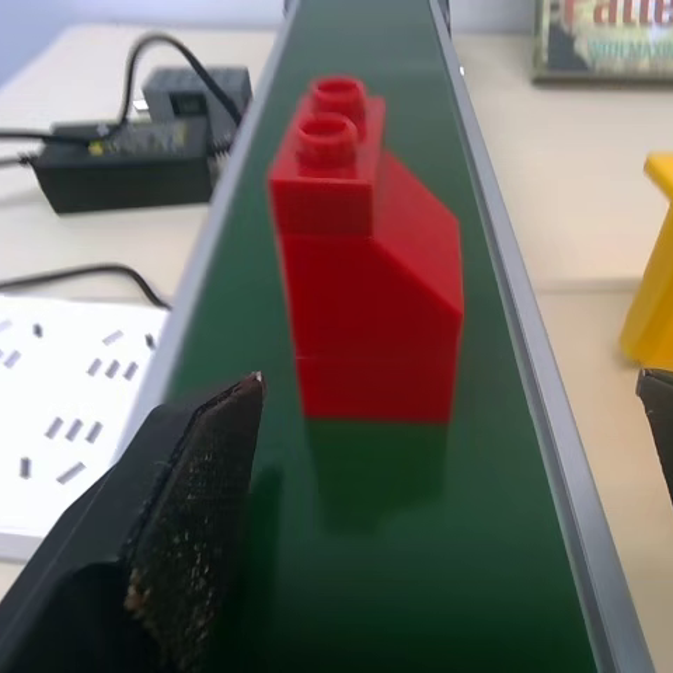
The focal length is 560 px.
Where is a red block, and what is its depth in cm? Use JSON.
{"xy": [368, 253], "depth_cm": 9.1}
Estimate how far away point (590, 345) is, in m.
0.230
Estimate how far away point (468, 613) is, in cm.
9.0
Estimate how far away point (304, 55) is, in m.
0.284
